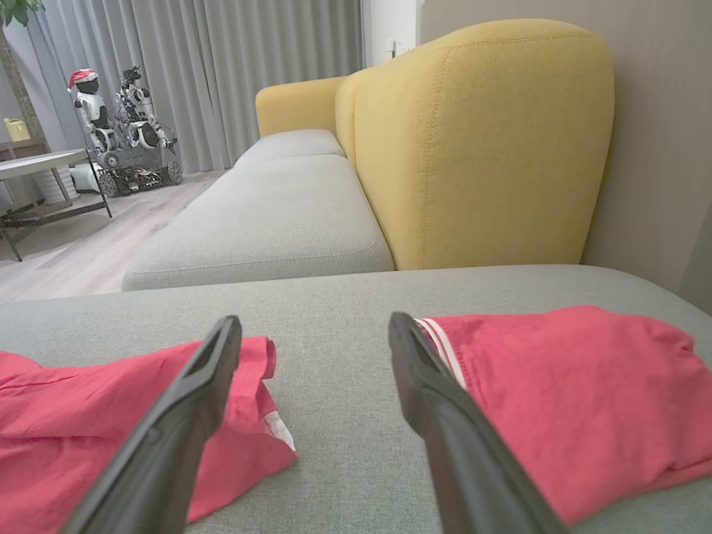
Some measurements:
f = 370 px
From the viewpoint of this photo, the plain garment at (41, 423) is 22.2 cm away.
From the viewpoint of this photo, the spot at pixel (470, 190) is 61.1 cm away.
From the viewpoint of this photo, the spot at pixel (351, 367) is 32.9 cm away.
